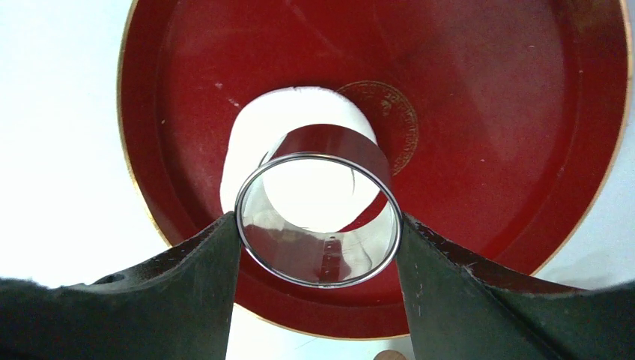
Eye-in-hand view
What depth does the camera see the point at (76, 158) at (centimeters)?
22.5 cm.
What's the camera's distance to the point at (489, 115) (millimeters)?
212 mm.
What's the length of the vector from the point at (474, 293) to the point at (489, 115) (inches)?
6.8 in.
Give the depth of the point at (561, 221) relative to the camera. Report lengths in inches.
8.4 in.
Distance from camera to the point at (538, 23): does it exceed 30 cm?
No.
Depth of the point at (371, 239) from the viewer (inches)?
6.0 in.
